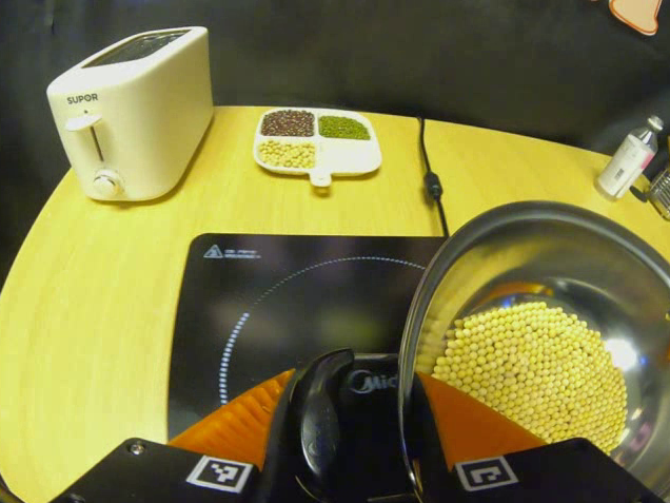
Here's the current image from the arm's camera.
Which of the point at [124, 450] and the point at [92, 127] is at the front, depth-wise?
=> the point at [124, 450]
Could you check if the point at [461, 471] is closer to the camera than 5.8 inches?
=> yep
How much extra depth does the point at [321, 139] have over the toaster @ [135, 112]? Roughly is fine. Don't use digits. Not visible? Then just say "null".
=> seven inches
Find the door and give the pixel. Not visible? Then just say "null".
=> null
From where the camera is, is the point at [217, 110] the more distant one compared to the pot @ [556, 323]? Not visible? Then just say "null".
=> yep
Where in the image can you see a bean dish? Not visible? Then just say "null".
=> [316, 140]
